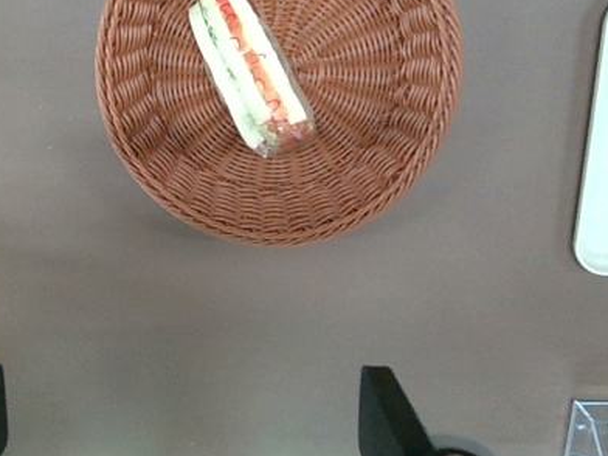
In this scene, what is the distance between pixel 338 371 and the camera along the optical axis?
2.113 feet

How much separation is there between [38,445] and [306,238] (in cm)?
39.9

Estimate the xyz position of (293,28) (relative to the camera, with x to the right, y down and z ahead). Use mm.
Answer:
(-9, -166, 493)

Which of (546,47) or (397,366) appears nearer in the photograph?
(546,47)

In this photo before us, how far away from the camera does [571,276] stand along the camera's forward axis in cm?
62.1

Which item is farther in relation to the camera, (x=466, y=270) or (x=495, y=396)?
(x=495, y=396)

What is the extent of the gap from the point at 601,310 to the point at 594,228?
9.0 centimetres

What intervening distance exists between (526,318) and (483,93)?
0.234 metres

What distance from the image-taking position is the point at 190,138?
1.745 feet

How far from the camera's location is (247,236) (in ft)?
1.716

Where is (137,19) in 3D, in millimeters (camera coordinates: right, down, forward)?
(-136, -171, 468)

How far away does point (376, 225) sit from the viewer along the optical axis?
58.7cm

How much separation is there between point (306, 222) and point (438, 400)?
10.41 inches

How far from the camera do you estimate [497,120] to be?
1.829 ft

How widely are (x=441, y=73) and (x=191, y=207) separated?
0.768 feet

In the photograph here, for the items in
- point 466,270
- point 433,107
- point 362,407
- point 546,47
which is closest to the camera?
point 362,407

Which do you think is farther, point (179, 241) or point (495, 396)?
point (495, 396)

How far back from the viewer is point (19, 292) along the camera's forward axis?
1.925 ft

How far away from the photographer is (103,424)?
65.1 cm

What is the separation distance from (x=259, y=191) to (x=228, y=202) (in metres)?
0.032

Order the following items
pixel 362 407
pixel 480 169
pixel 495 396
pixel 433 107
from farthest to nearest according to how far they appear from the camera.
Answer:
pixel 495 396 > pixel 480 169 > pixel 433 107 > pixel 362 407

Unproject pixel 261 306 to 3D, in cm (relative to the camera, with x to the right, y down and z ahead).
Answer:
(-4.4, 7.8, 61.1)

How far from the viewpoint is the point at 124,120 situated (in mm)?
486
